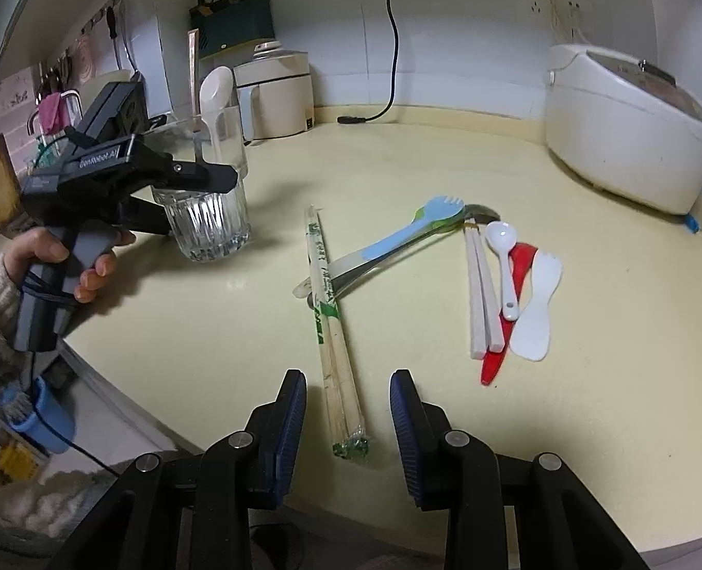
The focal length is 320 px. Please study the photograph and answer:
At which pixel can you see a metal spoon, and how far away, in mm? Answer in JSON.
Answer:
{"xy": [481, 214], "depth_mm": 243}

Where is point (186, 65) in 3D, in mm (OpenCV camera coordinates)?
(-424, -583, 601)

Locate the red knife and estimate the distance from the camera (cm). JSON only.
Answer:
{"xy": [495, 363], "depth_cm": 13.3}

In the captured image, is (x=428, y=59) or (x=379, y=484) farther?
(x=428, y=59)

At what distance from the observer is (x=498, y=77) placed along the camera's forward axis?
50.4 centimetres

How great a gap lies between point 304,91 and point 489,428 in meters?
0.69

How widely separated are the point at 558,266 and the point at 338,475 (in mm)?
189

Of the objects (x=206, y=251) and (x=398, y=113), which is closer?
(x=206, y=251)

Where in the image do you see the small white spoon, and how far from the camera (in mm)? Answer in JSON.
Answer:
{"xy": [504, 268], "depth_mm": 184}

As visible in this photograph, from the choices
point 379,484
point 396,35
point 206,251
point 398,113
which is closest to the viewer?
point 379,484

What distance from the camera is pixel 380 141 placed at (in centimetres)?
51.3

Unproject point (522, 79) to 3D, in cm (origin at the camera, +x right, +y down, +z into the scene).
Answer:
(35.5, -43.0, 48.3)

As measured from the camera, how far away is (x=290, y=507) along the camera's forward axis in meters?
0.10

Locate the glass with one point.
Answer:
(208, 222)

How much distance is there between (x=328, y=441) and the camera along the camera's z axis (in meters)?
0.11

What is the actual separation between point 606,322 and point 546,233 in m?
0.11

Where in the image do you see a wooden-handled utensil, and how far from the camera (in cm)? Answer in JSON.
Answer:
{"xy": [192, 77], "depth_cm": 20.5}

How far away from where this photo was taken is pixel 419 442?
76 millimetres

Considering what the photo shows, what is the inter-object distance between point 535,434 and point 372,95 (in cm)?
72.7

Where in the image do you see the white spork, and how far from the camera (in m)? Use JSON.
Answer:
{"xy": [538, 304], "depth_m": 0.163}

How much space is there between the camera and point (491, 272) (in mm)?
193

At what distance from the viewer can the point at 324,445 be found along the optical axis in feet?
0.37

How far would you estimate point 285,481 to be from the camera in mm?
69
